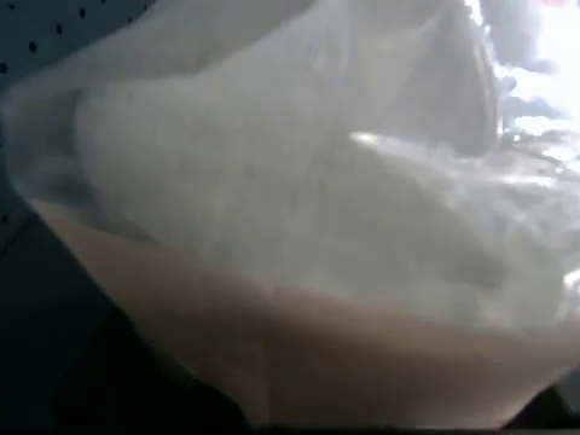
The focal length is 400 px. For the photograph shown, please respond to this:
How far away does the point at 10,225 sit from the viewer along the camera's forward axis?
26.1 centimetres

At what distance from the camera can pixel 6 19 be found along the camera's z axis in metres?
0.231

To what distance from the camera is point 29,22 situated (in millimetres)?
244

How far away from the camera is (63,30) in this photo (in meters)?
0.268
